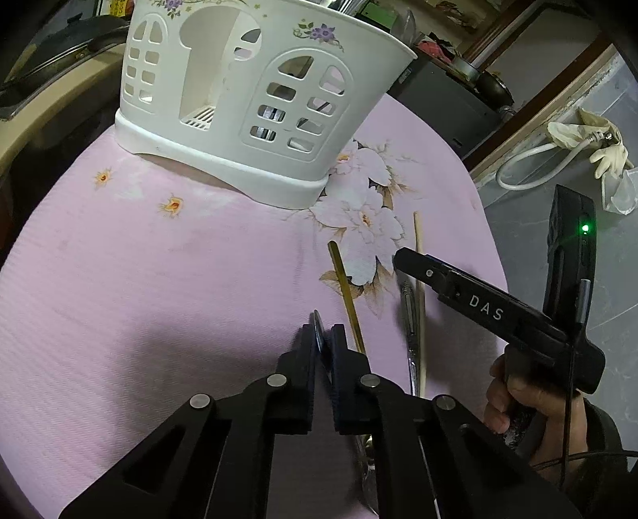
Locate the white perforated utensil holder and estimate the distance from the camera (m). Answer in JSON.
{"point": [246, 102], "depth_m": 0.108}
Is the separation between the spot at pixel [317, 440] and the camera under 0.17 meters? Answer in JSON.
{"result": true}
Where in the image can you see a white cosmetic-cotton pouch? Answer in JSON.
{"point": null}
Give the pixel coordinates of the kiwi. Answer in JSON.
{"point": null}
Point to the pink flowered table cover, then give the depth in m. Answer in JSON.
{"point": [157, 287], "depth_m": 0.110}
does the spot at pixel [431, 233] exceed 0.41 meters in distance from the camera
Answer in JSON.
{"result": false}
